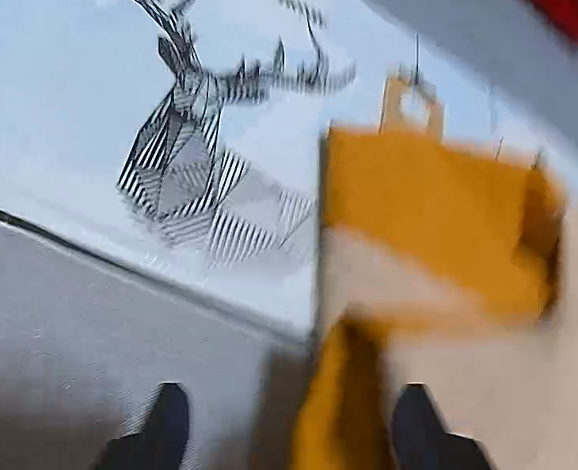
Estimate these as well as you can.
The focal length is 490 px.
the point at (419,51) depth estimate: 41.4 centimetres
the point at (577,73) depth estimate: 60.6 centimetres
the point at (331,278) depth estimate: 24.4 centimetres
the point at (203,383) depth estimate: 21.7 centimetres
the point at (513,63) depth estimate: 50.1 centimetres
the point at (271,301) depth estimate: 25.3 centimetres
